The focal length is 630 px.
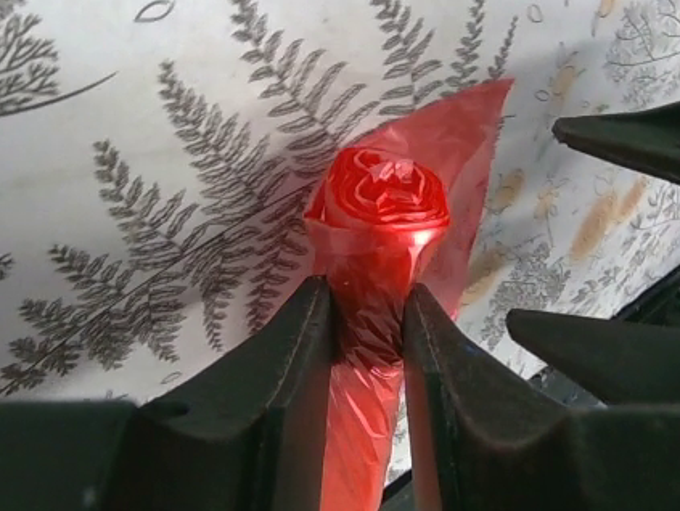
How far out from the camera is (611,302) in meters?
0.431

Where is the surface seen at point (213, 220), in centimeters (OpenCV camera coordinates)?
(-2.7, -0.8, 13.9)

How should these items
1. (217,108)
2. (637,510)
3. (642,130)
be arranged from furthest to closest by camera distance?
(642,130) → (217,108) → (637,510)

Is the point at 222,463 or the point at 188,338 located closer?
the point at 222,463

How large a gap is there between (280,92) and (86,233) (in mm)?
48

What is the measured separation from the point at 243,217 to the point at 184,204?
1.7 cm

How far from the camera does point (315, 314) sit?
0.119m

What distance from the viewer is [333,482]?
0.590ft

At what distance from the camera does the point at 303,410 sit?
7.5 cm

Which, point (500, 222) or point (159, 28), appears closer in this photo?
point (159, 28)

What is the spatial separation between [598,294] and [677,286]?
0.723 ft

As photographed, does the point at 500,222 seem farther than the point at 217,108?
Yes

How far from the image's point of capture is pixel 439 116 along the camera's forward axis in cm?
17.4

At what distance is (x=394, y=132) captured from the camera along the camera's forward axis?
0.164 metres

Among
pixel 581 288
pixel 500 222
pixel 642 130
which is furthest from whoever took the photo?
pixel 581 288

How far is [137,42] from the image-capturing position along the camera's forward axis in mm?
106

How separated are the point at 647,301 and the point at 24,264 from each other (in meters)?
0.510

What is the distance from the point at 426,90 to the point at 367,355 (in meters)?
0.072

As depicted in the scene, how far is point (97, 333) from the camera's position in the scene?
0.133m

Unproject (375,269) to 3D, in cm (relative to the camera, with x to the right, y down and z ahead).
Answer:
(0.7, 0.3, 13.0)

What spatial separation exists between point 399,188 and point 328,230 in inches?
0.67

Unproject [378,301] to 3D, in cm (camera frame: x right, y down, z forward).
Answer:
(0.8, 1.0, 13.4)

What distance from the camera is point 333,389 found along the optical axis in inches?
5.94
